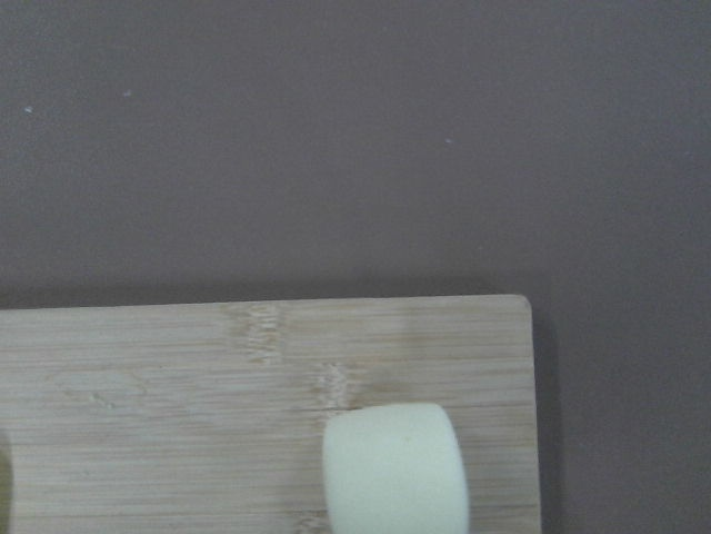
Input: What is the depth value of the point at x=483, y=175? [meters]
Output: 0.182 m
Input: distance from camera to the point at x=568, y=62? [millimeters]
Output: 183 mm
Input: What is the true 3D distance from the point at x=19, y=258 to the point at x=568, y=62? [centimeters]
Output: 20.6 cm
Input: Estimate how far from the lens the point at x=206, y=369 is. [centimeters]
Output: 16.2 cm
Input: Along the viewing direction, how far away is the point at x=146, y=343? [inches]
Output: 6.4 in
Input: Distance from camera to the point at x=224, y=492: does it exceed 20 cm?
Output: nope
